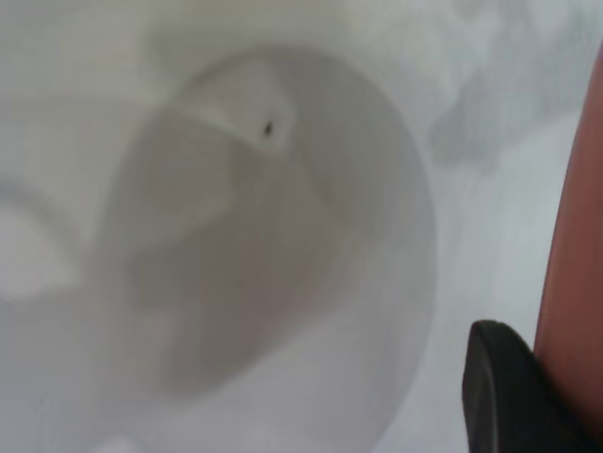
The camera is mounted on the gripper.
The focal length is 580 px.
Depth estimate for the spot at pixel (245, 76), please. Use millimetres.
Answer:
238 mm.
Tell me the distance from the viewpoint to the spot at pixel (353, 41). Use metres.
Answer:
0.276 m.
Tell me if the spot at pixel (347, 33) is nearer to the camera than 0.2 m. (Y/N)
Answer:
N.
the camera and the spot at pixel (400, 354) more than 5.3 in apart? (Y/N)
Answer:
Y.
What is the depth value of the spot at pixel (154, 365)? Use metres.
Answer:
0.217 m.
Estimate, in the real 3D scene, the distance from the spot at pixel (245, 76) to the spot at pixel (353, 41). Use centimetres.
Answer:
6.7 cm.
